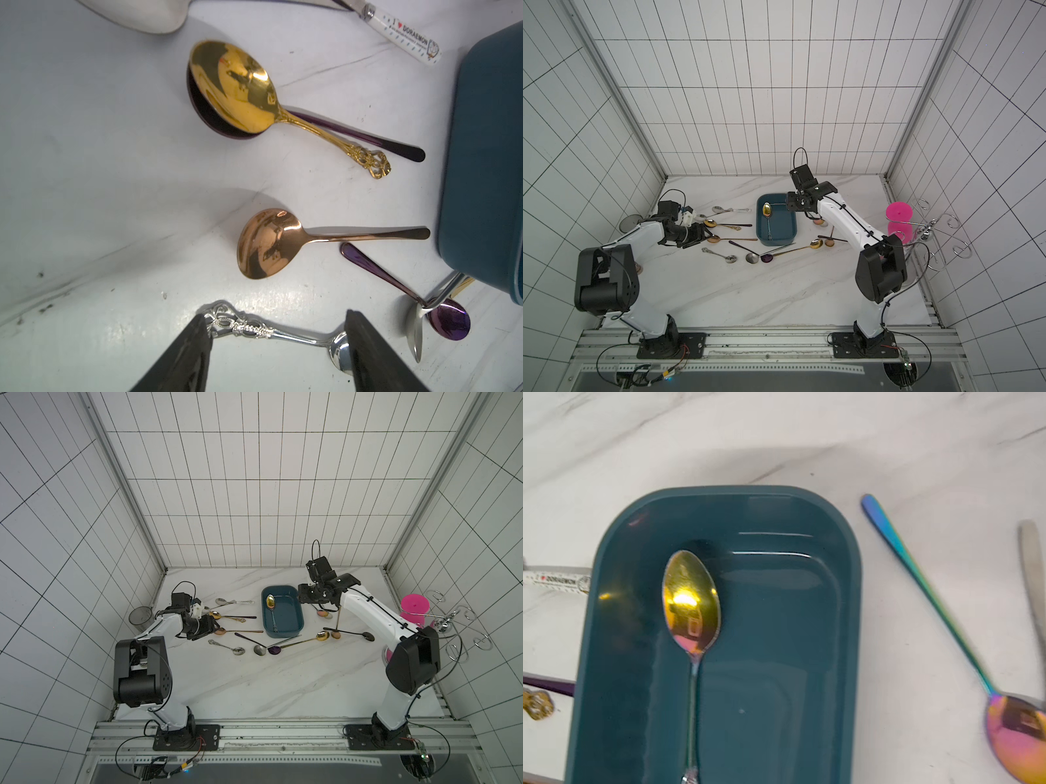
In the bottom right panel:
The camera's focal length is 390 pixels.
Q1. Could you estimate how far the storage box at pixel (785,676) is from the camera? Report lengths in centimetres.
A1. 27.2 centimetres

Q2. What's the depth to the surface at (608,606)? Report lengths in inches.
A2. 10.2 inches

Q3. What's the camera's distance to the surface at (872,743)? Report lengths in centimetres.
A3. 25.0 centimetres

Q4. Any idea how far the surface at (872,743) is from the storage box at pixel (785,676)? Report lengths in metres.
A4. 0.073 metres

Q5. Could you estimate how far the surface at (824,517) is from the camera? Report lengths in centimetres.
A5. 23.4 centimetres

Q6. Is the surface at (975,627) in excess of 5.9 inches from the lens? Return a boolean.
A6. True

